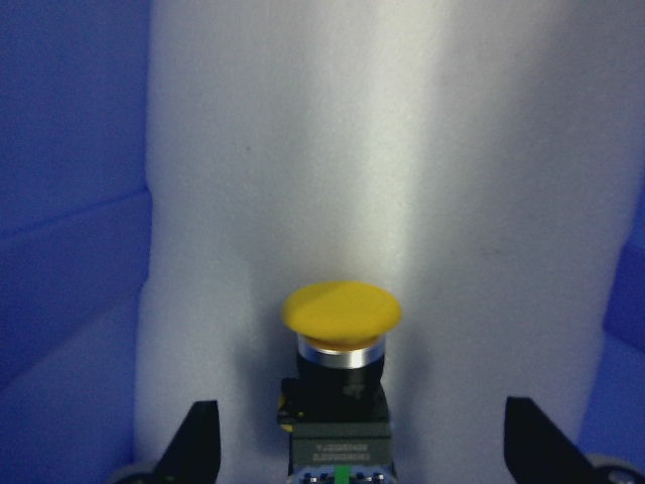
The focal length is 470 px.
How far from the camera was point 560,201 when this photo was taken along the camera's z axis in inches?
6.61

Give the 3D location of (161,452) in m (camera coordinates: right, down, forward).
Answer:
(-0.065, 0.083, 0.186)

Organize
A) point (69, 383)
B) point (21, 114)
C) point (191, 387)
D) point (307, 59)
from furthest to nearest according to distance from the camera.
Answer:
point (191, 387)
point (307, 59)
point (69, 383)
point (21, 114)

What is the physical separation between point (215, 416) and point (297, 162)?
8.7cm

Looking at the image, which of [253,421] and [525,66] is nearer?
[525,66]

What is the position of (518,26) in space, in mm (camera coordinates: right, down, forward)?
(65, -72, 156)

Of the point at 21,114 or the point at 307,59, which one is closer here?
the point at 21,114

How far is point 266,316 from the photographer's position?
0.17 meters

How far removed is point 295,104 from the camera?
16.0cm

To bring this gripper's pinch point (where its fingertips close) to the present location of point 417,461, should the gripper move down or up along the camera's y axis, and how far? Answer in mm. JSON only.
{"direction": "down", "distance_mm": 31}

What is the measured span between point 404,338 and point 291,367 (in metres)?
0.04

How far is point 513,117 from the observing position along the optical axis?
162 mm

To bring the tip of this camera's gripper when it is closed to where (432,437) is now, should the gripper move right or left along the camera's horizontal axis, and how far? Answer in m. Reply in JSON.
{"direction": "right", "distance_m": 0.032}

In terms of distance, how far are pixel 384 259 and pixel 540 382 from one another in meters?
0.08

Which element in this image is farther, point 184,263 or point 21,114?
point 184,263

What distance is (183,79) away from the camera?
158 millimetres

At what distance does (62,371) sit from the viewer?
128 mm

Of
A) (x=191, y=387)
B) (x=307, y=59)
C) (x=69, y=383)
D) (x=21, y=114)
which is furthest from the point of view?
(x=191, y=387)

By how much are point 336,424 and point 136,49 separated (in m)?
0.14

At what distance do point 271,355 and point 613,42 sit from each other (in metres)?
0.16

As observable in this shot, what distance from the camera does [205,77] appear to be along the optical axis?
15.8 centimetres

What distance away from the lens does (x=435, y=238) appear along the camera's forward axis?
6.71 inches

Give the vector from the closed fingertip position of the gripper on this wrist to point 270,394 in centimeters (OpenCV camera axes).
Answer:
(-3.3, 0.2, 2.2)

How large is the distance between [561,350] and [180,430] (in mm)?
141

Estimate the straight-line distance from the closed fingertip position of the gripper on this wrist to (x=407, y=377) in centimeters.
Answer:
3.0

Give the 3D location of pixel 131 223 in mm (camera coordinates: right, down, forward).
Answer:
(-63, -6, 152)

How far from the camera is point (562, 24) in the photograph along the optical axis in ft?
0.51
